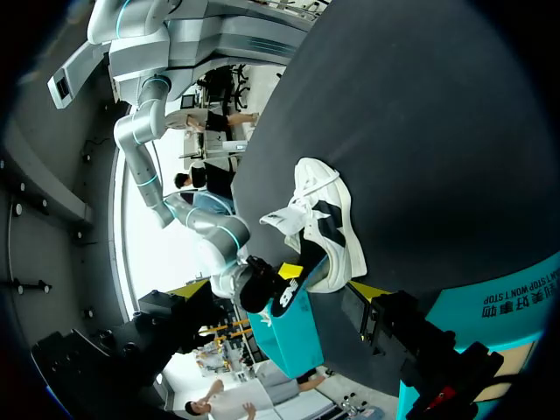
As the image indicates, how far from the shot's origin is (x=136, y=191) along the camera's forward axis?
2.792 meters

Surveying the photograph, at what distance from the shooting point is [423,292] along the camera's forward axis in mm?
212

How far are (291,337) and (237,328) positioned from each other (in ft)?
8.240

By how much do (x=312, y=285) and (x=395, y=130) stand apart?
0.313 metres

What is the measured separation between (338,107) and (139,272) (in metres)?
3.577

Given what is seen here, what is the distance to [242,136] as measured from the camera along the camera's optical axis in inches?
134.93

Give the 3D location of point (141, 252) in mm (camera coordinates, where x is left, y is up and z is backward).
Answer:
(2434, -676, -2583)

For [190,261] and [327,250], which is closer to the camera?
[327,250]

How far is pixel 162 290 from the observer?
8.408 feet

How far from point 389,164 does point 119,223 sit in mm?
3780

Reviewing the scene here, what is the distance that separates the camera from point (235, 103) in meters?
3.209

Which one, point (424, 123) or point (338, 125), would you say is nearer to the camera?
point (424, 123)

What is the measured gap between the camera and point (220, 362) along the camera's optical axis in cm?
249.7

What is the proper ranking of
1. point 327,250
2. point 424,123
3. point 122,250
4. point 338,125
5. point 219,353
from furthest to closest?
point 219,353 → point 122,250 → point 338,125 → point 327,250 → point 424,123

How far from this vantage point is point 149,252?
2.647 meters

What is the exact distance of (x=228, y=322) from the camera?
8.114 ft

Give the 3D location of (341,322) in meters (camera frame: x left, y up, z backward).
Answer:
(-0.166, -0.283, -0.405)

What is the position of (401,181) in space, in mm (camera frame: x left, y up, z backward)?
(-195, 52, -243)

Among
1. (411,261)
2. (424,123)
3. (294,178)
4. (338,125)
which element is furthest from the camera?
(294,178)

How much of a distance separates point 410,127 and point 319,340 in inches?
24.94

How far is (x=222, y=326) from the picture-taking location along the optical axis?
2159 mm

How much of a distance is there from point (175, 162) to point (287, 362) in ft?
12.560
